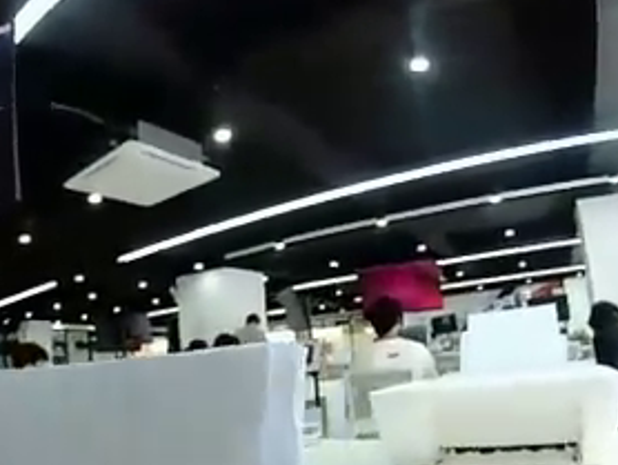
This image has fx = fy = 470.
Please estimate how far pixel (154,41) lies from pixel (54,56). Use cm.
61.3 cm
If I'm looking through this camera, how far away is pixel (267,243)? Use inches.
224.8 in
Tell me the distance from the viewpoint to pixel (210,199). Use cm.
455.4 cm
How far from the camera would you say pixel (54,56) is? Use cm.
240.3 cm
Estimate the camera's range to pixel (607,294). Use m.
4.551 m
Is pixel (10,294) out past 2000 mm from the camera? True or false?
true
